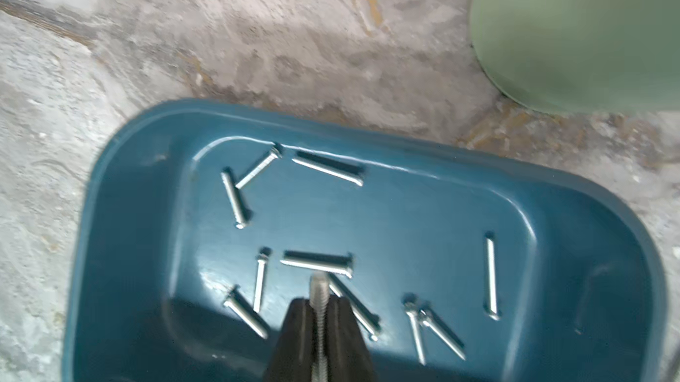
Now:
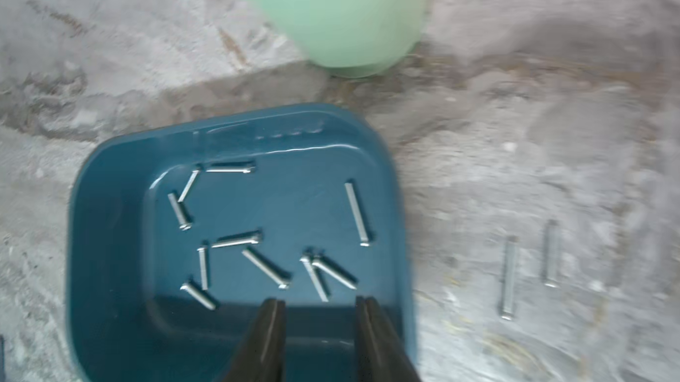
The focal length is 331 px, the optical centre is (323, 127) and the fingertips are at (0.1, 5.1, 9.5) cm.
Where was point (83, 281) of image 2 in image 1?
[96, 273]
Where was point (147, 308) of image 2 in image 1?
[162, 310]
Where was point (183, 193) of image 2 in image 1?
[245, 178]
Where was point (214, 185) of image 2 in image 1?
[294, 181]
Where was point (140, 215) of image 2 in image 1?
[174, 191]
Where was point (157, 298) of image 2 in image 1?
[178, 301]
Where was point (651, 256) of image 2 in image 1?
out of view
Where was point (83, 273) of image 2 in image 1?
[97, 263]
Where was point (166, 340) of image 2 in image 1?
[180, 355]
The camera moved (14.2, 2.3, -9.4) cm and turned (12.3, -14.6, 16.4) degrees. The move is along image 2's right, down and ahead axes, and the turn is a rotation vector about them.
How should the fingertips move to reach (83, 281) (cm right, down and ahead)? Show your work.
In image 1: (96, 273)
Lens distortion: small
With the camera's turn undone = (96, 273) rotated by (-12.3, 14.6, -16.4) degrees = (239, 393)
Shift in x = 239 - 83 = 156 px
Pixels from centre = 239 - 323 = -84 px
Depth = (focal length · move right - pixels from centre · move ahead) / shift = (331 · 14.2 - (-84) · (-9.4)) / 156 = (4700.2 - 789.6) / 156 = 3910.6 / 156 = 25.1 cm
Right of the camera ≈ -18.1 cm
Down from the camera ≈ 11.0 cm
From the fingertips = (right, down, depth) - fingertips = (-18.1, 11.0, 25.1) - (0.1, 5.1, 9.5) = (-18.2, 5.9, 15.6) cm
Between the fingers? no
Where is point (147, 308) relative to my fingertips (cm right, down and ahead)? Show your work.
In image 1: (162, 310)
Lens distortion: small
With the camera's turn undone = (162, 310) rotated by (-12.3, 14.6, -16.4) degrees = (310, 430)
Shift in x = 310 - 147 = 163 px
Pixels from centre = 310 - 323 = -13 px
Depth = (focal length · move right - pixels from centre · move ahead) / shift = (331 · 14.2 - (-13) · (-9.4)) / 163 = (4700.2 - 122.2) / 163 = 4578 / 163 = 28.1 cm
Right of the camera ≈ -14.9 cm
Down from the camera ≈ 14.4 cm
From the fingertips = (right, down, depth) - fingertips = (-14.9, 14.4, 28.1) - (0.1, 5.1, 9.5) = (-15.0, 9.3, 18.6) cm
Between the fingers? no
